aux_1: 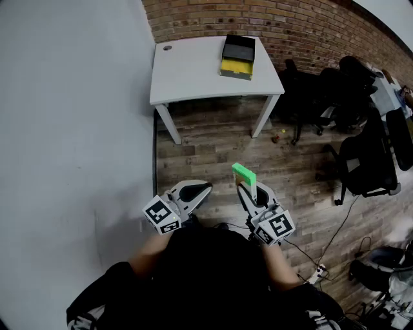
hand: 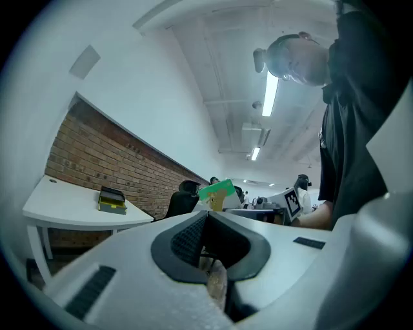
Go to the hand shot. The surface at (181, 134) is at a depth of 1.64 metres.
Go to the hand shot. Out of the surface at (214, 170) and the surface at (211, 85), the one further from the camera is the surface at (214, 170).
